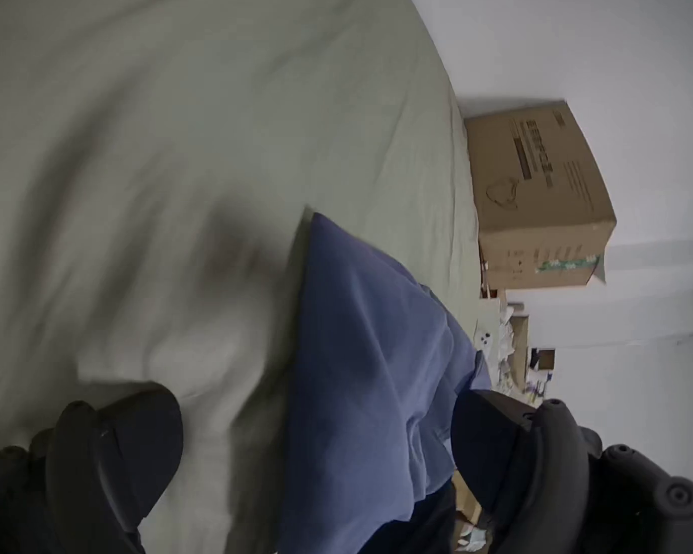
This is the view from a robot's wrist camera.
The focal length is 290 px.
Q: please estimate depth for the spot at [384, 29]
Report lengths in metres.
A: Looks like 0.259 m.
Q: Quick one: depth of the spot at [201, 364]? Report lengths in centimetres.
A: Its depth is about 7.8 cm.
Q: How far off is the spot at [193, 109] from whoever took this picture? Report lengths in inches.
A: Estimated at 2.9 in.
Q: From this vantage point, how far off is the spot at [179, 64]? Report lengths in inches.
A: The camera is 2.6 in from the spot at [179, 64].
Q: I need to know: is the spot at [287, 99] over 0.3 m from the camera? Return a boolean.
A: False
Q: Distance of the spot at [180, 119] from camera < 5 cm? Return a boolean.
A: False
